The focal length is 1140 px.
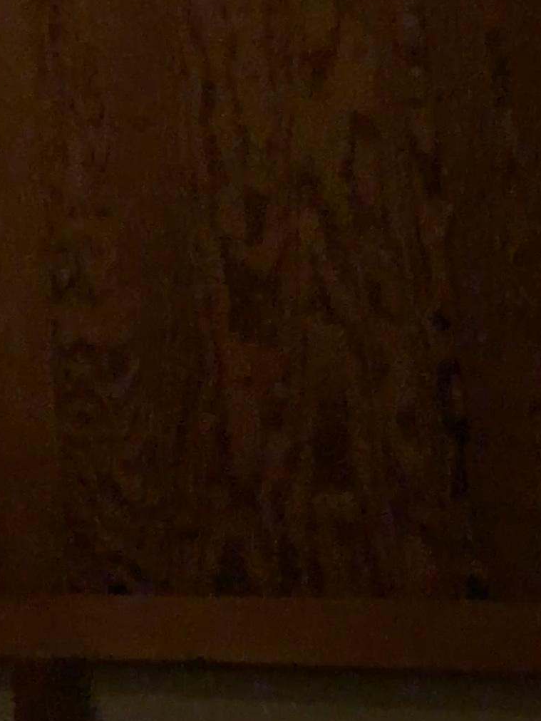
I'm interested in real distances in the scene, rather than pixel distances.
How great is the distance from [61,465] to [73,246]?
0.34 metres

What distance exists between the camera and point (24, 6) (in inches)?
68.9

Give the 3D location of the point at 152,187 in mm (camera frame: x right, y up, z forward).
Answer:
(-178, 261, 1720)

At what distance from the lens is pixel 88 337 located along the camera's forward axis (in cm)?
178

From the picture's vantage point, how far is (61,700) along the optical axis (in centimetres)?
188

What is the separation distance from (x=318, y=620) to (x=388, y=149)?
69 cm

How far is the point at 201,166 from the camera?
1691 millimetres

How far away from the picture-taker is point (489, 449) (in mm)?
1600

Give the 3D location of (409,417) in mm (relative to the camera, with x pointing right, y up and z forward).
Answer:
(198, -81, 1633)

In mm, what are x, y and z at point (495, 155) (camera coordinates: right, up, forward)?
(311, 283, 1550)

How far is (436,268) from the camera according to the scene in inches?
62.8

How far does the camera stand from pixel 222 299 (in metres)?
1.70

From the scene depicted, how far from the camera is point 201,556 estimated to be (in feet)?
5.78

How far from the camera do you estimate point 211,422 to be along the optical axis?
1.73m
